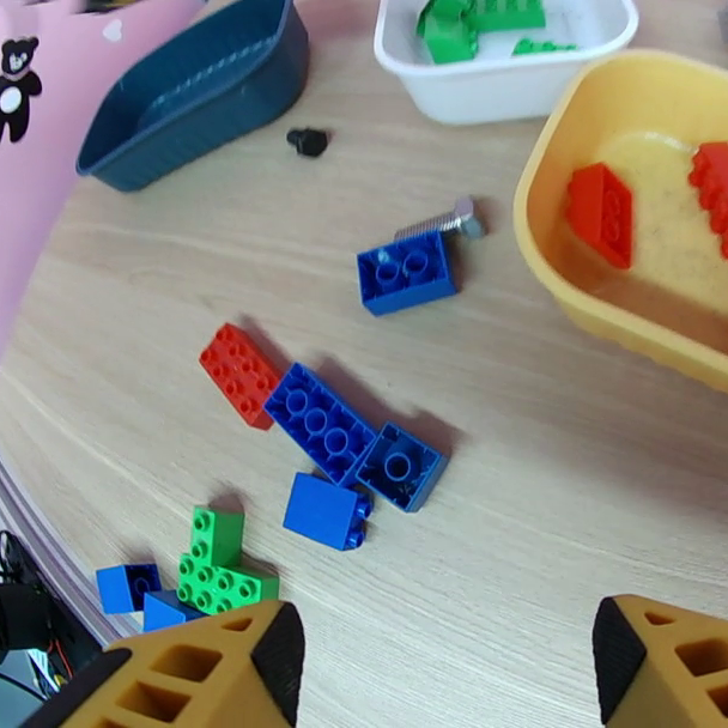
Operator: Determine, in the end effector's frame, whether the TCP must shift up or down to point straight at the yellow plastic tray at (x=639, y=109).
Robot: Up.
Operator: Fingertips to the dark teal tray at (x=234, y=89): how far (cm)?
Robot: 36.2 centimeters.
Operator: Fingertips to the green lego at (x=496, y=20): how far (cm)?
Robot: 38.3 centimeters.
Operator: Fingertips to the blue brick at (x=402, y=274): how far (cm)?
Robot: 20.2 centimeters.
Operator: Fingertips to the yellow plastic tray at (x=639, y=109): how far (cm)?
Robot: 27.7 centimeters.
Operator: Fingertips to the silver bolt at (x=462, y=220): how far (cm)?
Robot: 21.4 centimeters.
